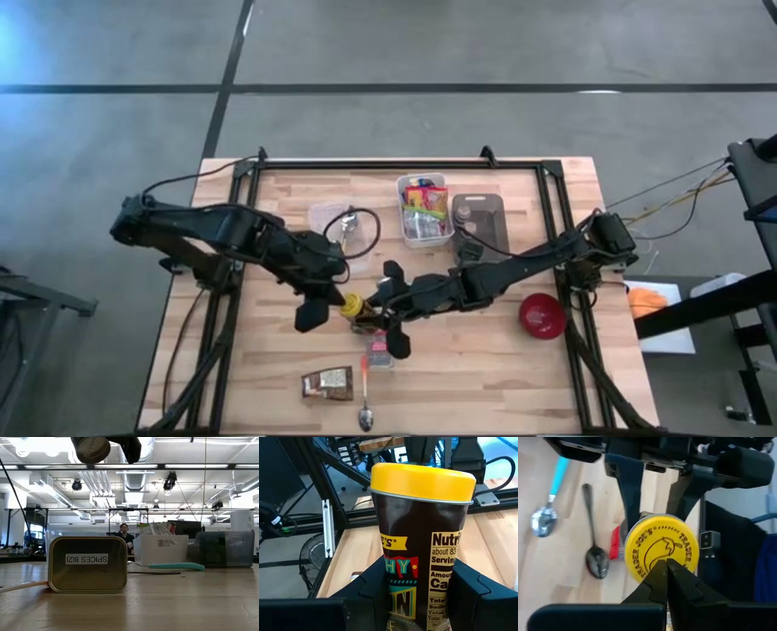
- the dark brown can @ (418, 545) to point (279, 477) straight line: 10.9 ft
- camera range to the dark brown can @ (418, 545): 0.2 ft
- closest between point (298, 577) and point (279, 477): point (298, 577)
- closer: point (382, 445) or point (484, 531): point (484, 531)
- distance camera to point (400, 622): 0.3 ft
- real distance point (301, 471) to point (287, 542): 5.6 ft
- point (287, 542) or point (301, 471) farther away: point (301, 471)
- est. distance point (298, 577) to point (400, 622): 5.8 ft
